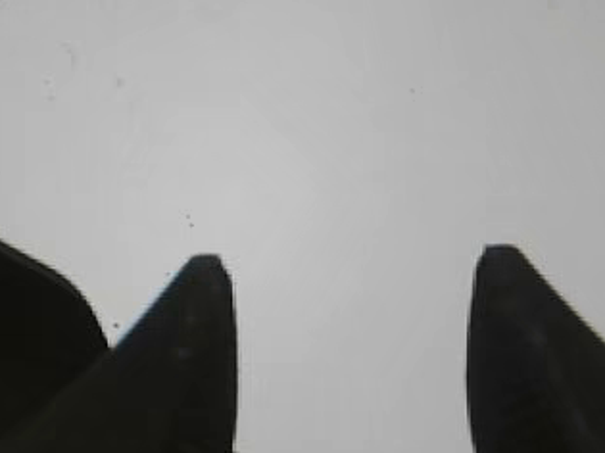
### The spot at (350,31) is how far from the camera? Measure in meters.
0.397 m

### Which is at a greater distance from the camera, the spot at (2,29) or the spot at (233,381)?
The spot at (2,29)

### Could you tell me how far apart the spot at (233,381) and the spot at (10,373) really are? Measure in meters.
1.083 m

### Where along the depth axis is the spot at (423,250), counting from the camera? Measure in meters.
0.355 m

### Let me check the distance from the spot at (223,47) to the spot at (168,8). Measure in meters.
0.031 m

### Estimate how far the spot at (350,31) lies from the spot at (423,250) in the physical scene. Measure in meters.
0.105 m

